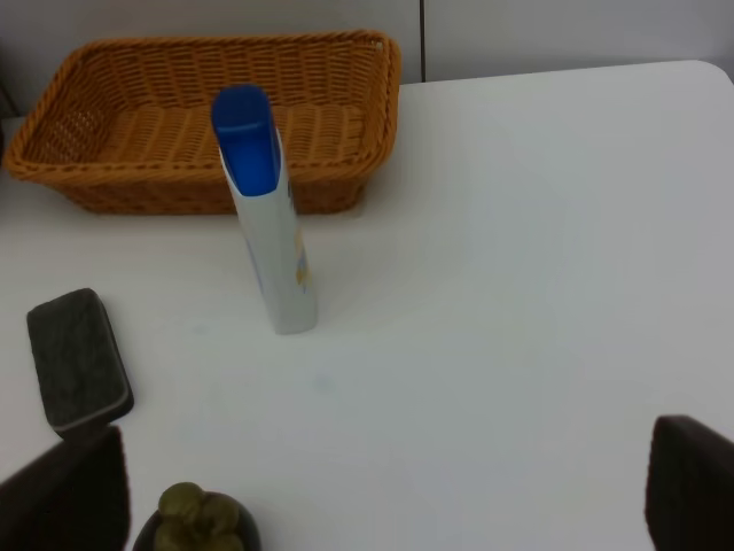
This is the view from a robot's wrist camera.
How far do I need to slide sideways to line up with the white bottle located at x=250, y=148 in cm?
5.5 centimeters to the left
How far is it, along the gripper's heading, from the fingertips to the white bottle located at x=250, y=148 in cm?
25.7 centimeters
